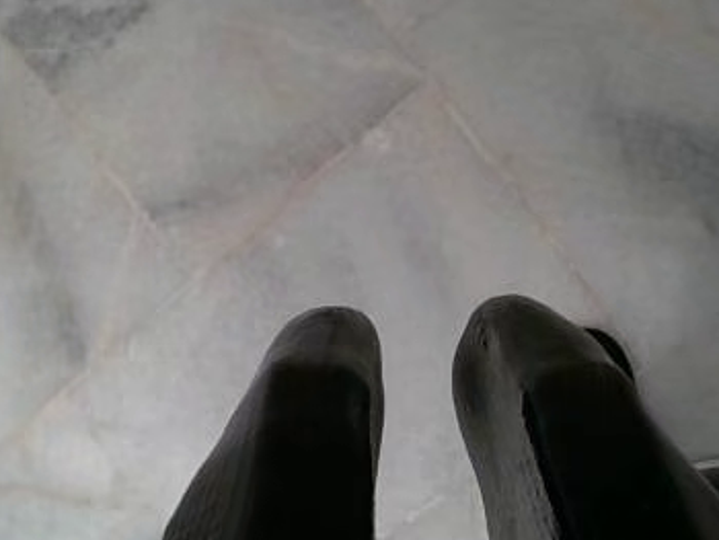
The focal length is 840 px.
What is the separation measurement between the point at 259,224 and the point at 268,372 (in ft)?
2.009

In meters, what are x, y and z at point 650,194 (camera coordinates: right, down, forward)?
(0.222, -0.058, 0.642)

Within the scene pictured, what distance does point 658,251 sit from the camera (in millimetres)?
640

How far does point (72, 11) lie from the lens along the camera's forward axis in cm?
73.6

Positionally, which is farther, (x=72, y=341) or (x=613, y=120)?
(x=72, y=341)

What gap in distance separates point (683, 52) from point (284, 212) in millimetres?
335

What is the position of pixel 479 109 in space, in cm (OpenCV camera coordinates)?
(9.5, -12.6, 66.6)

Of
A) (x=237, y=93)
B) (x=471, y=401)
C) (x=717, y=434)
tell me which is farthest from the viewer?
(x=237, y=93)

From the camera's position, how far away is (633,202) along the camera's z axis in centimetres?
64.4

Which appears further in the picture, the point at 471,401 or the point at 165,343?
the point at 165,343

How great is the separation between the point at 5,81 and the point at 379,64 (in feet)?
1.109

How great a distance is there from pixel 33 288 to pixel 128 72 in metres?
0.205

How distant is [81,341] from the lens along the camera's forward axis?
72.4 centimetres

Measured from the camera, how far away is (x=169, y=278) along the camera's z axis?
710mm

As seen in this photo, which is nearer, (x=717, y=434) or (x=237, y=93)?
(x=717, y=434)

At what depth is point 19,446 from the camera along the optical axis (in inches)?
28.87

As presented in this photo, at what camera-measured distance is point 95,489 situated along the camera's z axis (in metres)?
0.718

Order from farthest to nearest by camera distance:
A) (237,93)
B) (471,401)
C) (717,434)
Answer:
(237,93) → (717,434) → (471,401)

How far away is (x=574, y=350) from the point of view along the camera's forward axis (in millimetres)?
82

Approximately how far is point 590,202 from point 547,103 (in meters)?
0.084

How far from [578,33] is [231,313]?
0.356 m

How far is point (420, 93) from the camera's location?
67.5 centimetres

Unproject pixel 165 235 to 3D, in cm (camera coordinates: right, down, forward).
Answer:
(-16.4, -2.9, 71.2)
